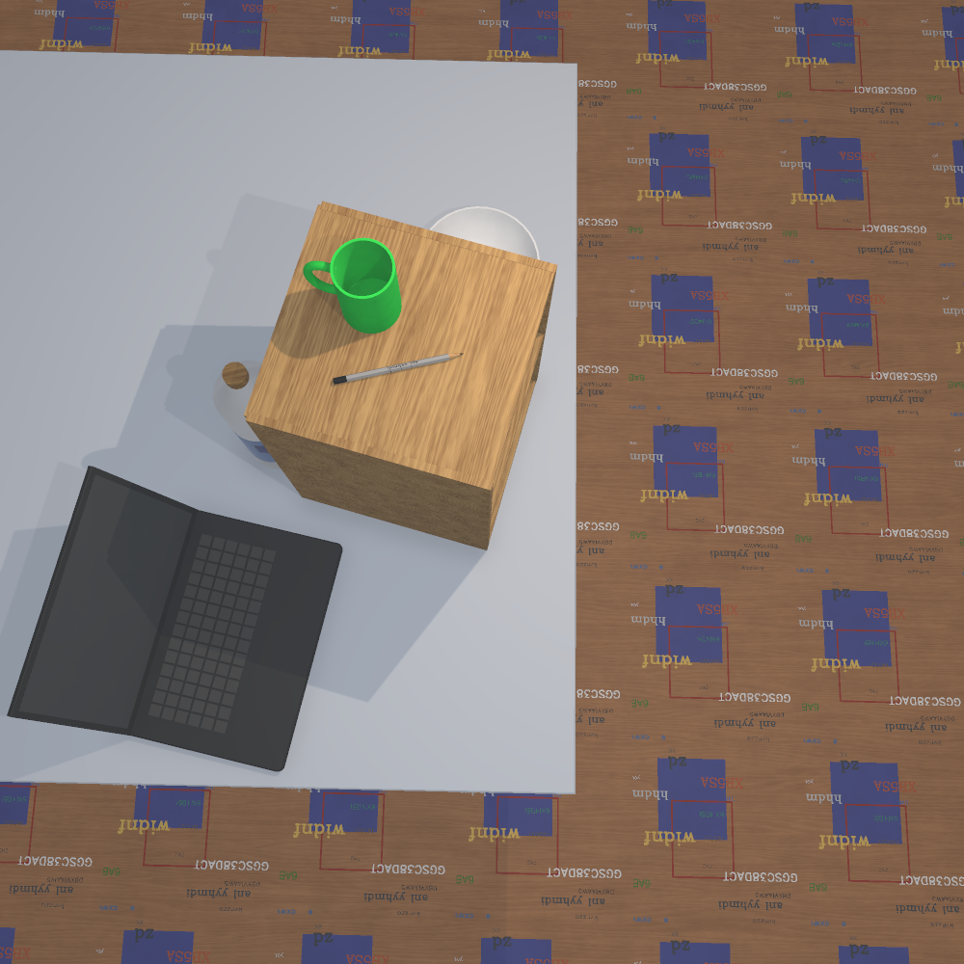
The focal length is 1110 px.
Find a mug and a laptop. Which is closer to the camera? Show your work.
Mug: at (361, 278), depth ~ 125.1 cm
Laptop: at (177, 626), depth ~ 156.7 cm
Depths: 125.1 < 156.7
Answer: mug
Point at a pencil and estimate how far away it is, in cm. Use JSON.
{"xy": [394, 368], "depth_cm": 122.9}
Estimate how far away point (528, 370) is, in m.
1.447
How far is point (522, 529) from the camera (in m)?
1.614
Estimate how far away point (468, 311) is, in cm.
125.2
